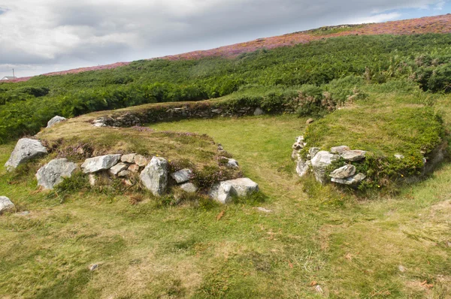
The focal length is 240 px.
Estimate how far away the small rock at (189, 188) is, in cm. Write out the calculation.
Edges: (179, 186), (197, 188)
Physical size ≈ 40.9 cm
Size in pixels = √((197 − 179)² + (188 − 186)²) = 18 px
Distance = focal length × physical size ÷ size in pixels = 240 × 40.9 ÷ 18 = 545.3 cm
